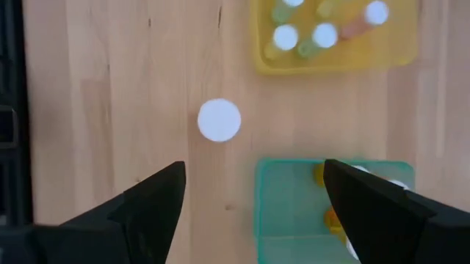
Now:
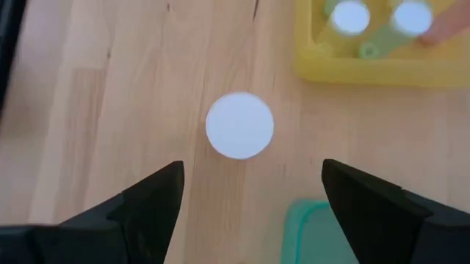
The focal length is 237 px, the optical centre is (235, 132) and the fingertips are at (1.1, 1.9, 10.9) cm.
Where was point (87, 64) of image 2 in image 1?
[92, 75]
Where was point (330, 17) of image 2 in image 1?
[273, 37]
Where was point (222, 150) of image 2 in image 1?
[211, 138]
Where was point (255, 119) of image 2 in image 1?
[229, 115]
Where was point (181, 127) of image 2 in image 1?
[175, 119]
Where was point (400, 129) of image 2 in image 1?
[328, 103]
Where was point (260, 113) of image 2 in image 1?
[231, 112]
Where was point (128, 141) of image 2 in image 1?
[137, 134]
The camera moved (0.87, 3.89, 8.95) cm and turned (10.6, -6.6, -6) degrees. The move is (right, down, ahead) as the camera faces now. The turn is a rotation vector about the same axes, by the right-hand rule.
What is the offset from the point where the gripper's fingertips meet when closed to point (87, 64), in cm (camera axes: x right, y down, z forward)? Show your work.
Same point in image 1: (92, 75)
Lens distortion: small
Without the rotation = (92, 75) rotated by (-10.6, 6.6, 6) degrees = (134, 110)
Disparity in x = 134 - 87 = 47 px
Pixels from centre = 134 - 235 = -101 px
Depth = (focal length * move right - pixels from centre * move ahead) / disparity = (237 * 0.87 - (-101) * 8.95) / 47 = (206.19 - (-903.95)) / 47 = 1110.14 / 47 = 23.6 cm
Right of the camera = (x - centre x) * depth / focal length = (87 - 235) * 23.6 / 237 = -14.7 cm
Down from the camera = (y - centre y) * depth / focal length = (64 - 132) * 23.6 / 237 = -6.8 cm
From the fingertips = (right, down, depth) - fingertips = (-14.7, -6.8, 23.6) - (1.1, 1.9, 10.9) = (-15.8, -8.7, 12.7) cm
Between the fingers? no
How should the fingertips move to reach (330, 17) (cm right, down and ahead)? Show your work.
Same point in image 1: (273, 37)
Lens distortion: small
Without the rotation = (273, 37) rotated by (-10.6, 6.6, 6) degrees = (306, 89)
Disparity in y = 89 - 17 = 72 px
Pixels from centre = 89 - 132 = -43 px
Depth = (focal length * move down - pixels from centre * move ahead) / disparity = (237 * 3.89 - (-43) * 8.95) / 72 = (921.93 - (-384.85)) / 72 = 1306.78 / 72 = 18.1 cm
Right of the camera = (x - centre x) * depth / focal length = (330 - 235) * 18.1 / 237 = 7.3 cm
Down from the camera = (y - centre y) * depth / focal length = (17 - 132) * 18.1 / 237 = -8.8 cm
From the fingertips = (right, down, depth) - fingertips = (7.3, -8.8, 18.1) - (1.1, 1.9, 10.9) = (6.2, -10.7, 7.2) cm
Between the fingers? no
